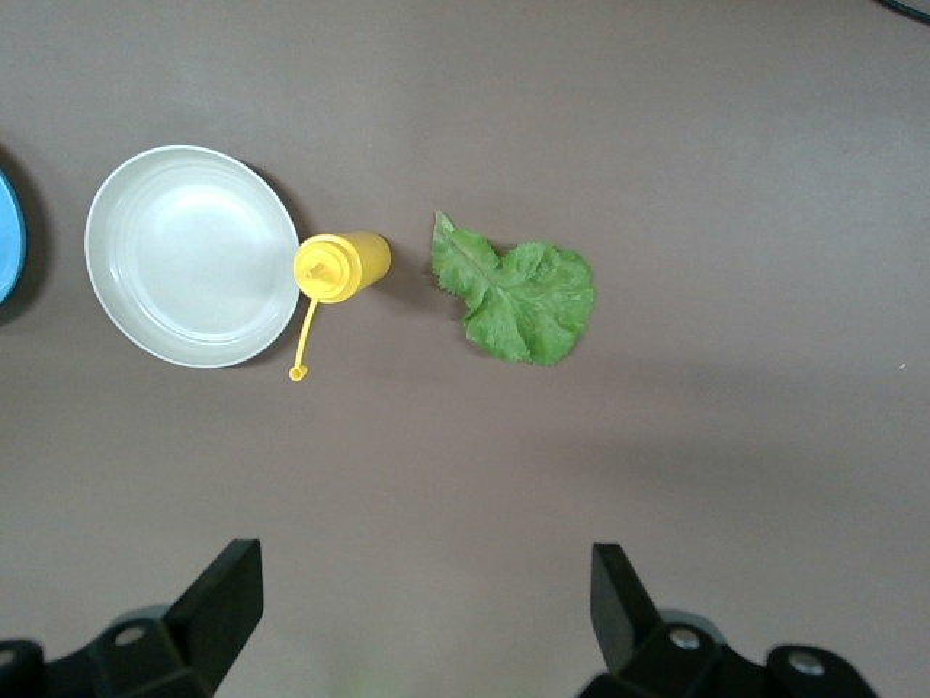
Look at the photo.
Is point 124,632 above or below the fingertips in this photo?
Below.
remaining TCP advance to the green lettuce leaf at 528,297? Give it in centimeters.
Approx. 35.9 cm.
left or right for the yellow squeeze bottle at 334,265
Left.
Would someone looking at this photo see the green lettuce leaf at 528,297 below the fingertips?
No.
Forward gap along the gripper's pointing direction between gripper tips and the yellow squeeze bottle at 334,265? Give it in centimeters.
Approx. 22.0 cm.
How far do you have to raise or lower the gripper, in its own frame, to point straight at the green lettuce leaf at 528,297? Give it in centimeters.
Up by 6.8 cm.
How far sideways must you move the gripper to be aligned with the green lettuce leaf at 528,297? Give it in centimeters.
Right by 6.8 cm.
